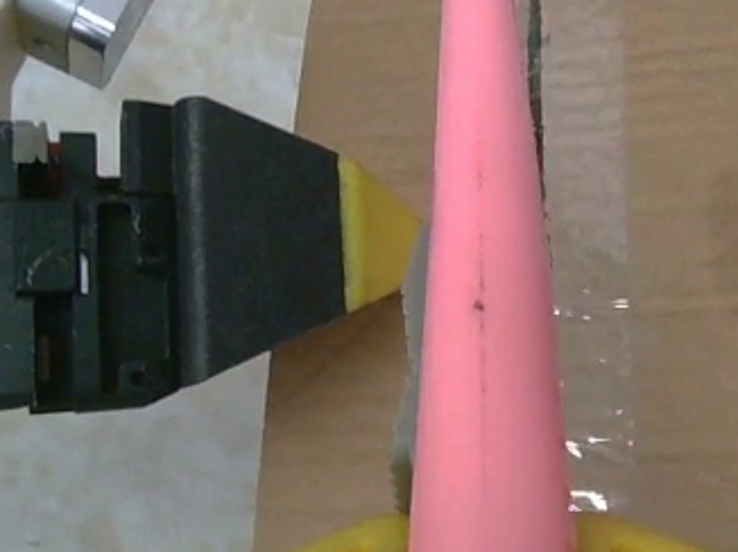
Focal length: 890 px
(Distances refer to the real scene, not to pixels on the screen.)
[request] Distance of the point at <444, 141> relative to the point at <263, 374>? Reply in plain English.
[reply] The vector from the point at <263, 374> to the point at <444, 141> has a length of 32.5 cm.
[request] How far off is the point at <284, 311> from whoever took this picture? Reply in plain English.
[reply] The point at <284, 311> lies at roughly 19.2 cm from the camera.
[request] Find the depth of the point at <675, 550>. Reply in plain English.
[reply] The point at <675, 550> has a depth from the camera of 8.0 cm.
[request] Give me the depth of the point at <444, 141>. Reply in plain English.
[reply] The range from the camera to the point at <444, 141> is 9.7 cm.
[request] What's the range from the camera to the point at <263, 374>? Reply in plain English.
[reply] The distance from the camera to the point at <263, 374> is 41.2 cm.
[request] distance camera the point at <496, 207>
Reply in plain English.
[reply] Measured from the camera, the point at <496, 207> is 8.8 cm away.
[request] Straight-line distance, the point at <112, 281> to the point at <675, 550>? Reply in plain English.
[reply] A straight line from the point at <112, 281> to the point at <675, 550> would be 13.8 cm long.
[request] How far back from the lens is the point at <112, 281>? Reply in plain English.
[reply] The photo places the point at <112, 281> at a depth of 19.0 cm.
